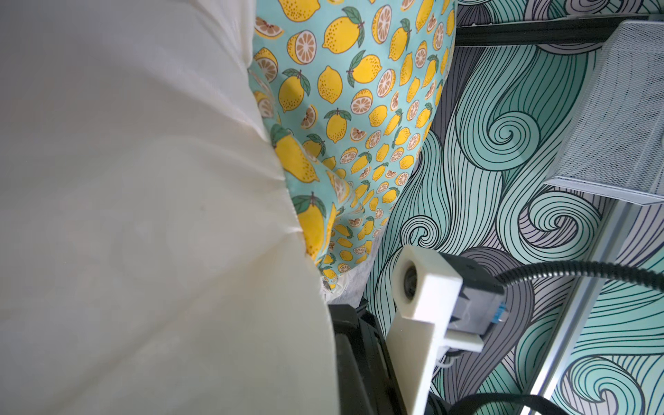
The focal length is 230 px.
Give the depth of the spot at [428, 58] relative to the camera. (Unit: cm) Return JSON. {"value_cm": 26.7}
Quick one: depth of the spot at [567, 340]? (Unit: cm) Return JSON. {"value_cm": 44.1}
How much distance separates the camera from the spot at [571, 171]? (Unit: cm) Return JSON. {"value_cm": 44.2}
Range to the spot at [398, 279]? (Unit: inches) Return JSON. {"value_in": 5.8}
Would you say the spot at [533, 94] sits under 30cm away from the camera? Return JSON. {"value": false}
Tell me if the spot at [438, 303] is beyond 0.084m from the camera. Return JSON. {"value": true}
